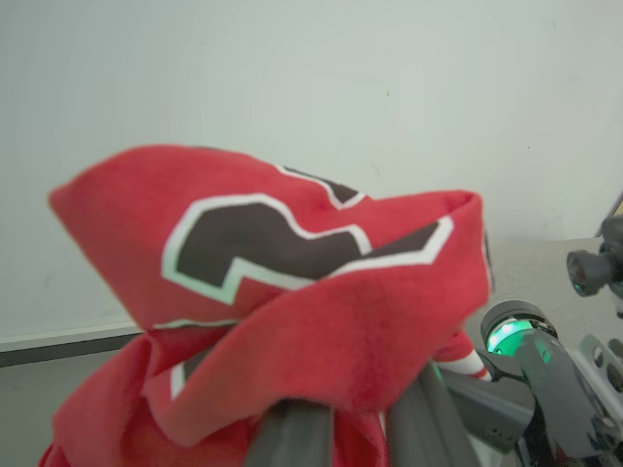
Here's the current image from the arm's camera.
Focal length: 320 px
Tell me the distance from the viewpoint to the surface at (31, 340).
(1) 59 inches (2) 91 inches (3) 25 inches (4) 38 inches
3
Tell me if the surface at (58, 129) is nearer to the camera than 30 inches.
(1) Yes (2) No
1
Distance of the surface at (594, 139) from the lens?
(1) 39 inches (2) 277 inches (3) 76 inches (4) 145 inches
1
Depth estimate for the surface at (250, 116), please.
(1) 23 inches (2) 16 inches (3) 11 inches
1
Determine whether the surface at (570, 370) is positioned farther from the camera than the surface at (546, 187).
(1) No (2) Yes
1
Is the surface at (21, 249) in excess of 30 inches from the lens?
(1) No (2) Yes
1
Measure the surface at (546, 187) to the surface at (250, 116), straight line.
(1) 17 inches (2) 41 inches (3) 26 inches (4) 64 inches
2
How far do you reckon the surface at (570, 370) is from the surface at (58, 129)?
(1) 25 inches (2) 49 inches (3) 95 inches (4) 13 inches
1
